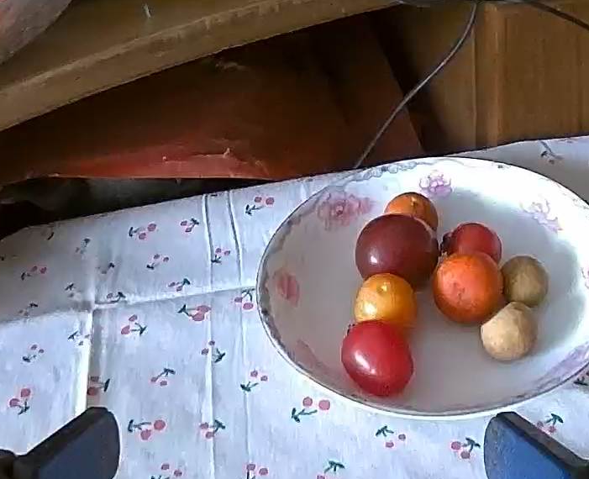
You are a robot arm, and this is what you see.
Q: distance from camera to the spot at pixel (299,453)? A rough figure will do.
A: approximately 27 centimetres
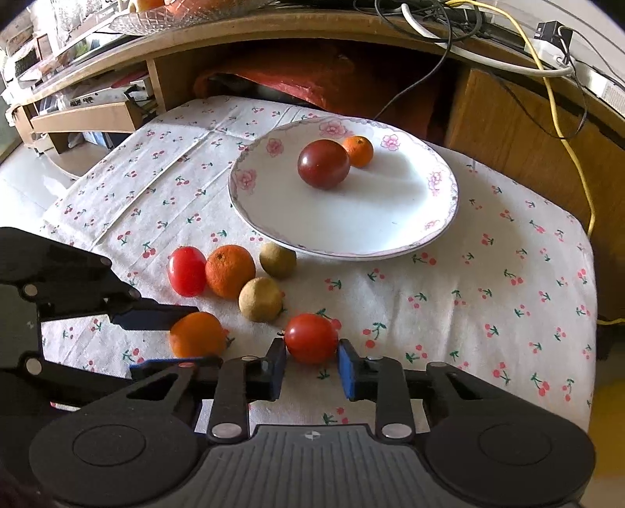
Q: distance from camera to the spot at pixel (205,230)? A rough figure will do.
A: approximately 23 centimetres
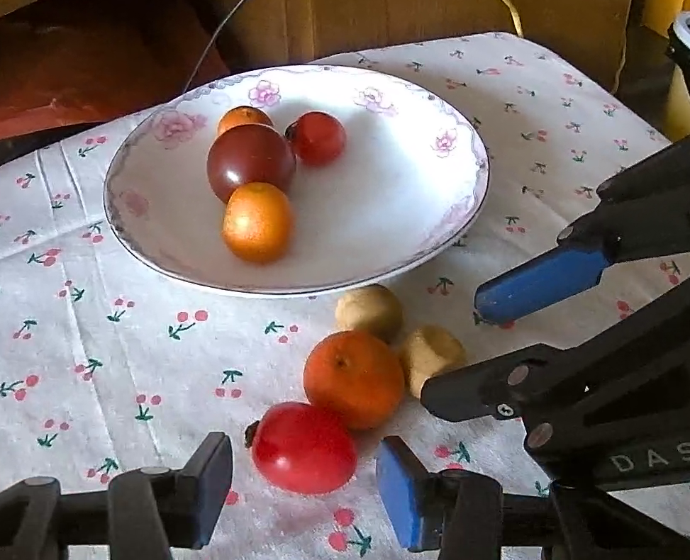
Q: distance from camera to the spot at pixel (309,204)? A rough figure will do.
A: approximately 26 centimetres
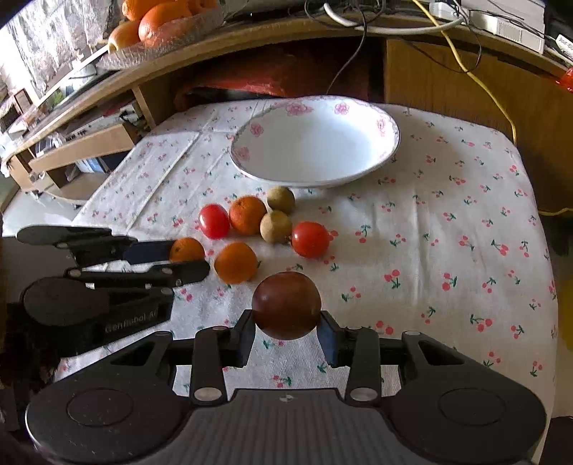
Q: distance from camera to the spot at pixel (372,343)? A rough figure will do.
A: approximately 9 centimetres
